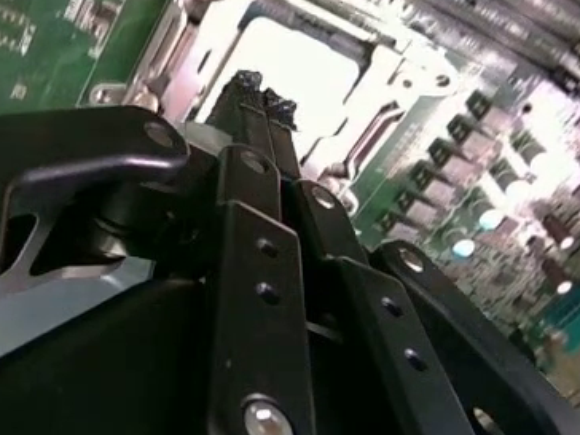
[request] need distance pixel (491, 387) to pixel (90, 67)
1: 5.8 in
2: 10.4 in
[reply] 1: 5.8 in
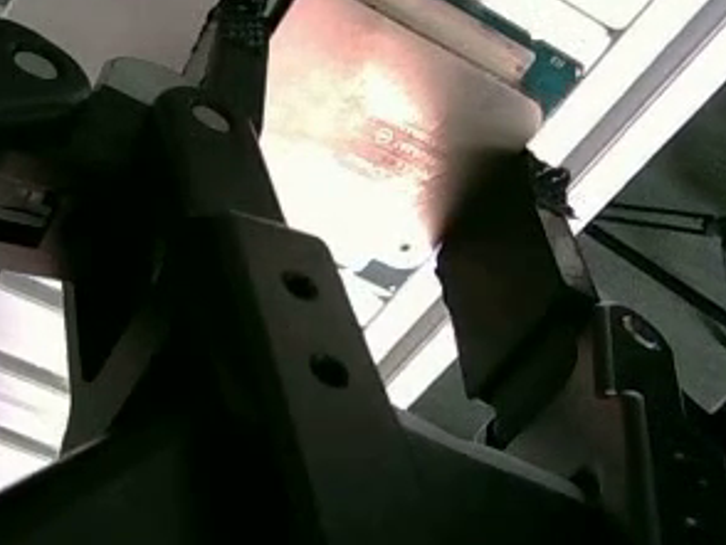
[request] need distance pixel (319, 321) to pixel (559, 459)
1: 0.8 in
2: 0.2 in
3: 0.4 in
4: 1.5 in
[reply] 4: 1.5 in
